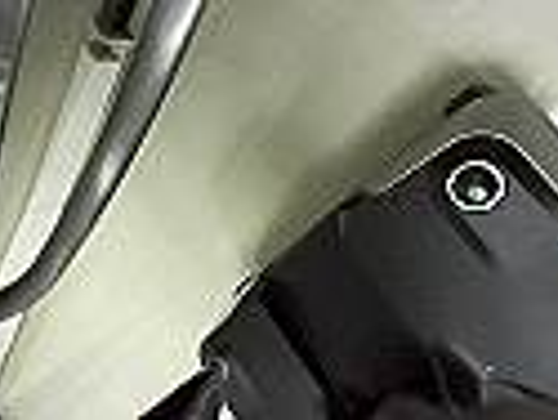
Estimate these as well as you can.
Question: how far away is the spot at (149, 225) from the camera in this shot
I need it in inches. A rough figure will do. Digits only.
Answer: 44

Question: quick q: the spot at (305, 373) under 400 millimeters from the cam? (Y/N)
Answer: N.

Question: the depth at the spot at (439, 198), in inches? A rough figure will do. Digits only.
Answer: 17

